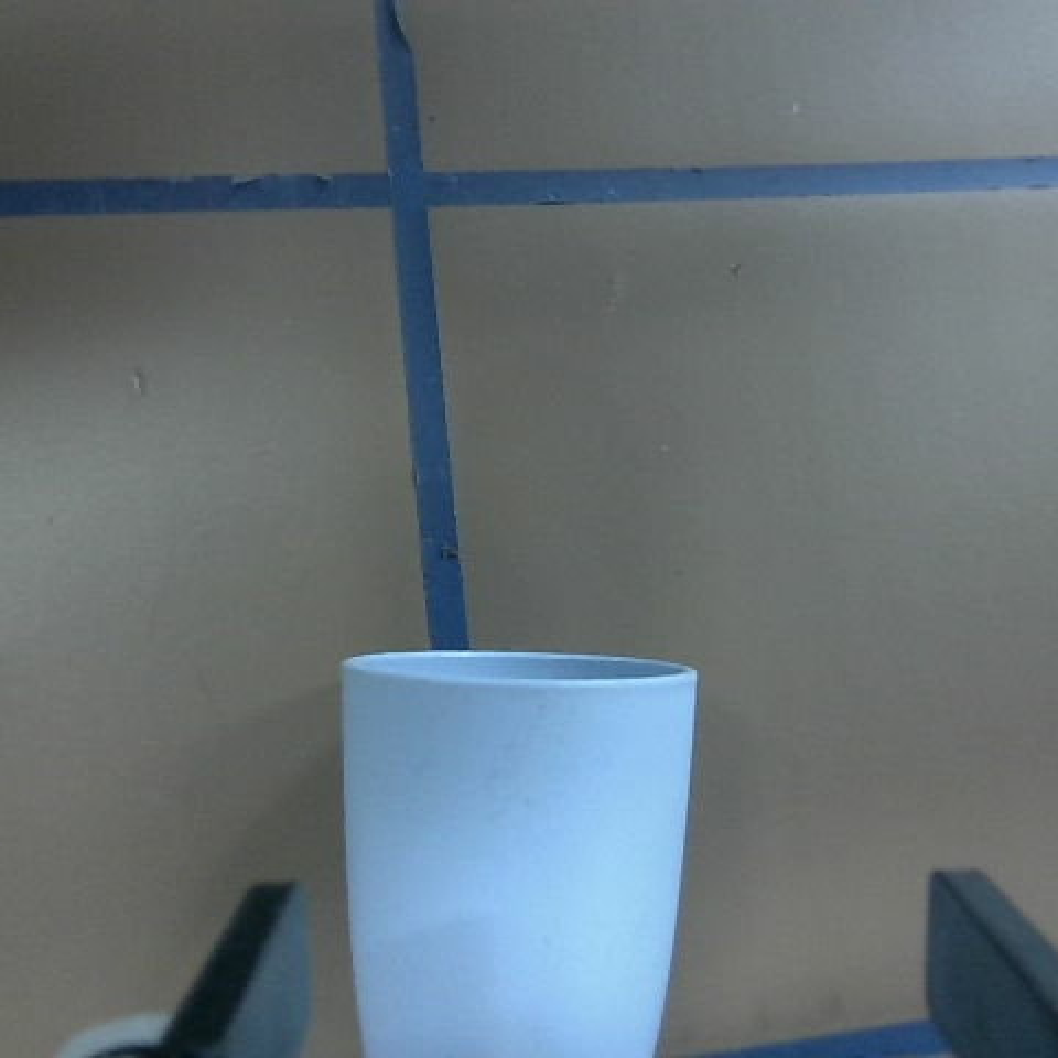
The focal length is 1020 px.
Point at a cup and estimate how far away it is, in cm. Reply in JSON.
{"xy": [516, 783], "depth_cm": 21.9}
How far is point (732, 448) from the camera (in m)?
0.320
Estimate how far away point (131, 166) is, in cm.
30.7
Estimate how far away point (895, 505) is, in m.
0.324
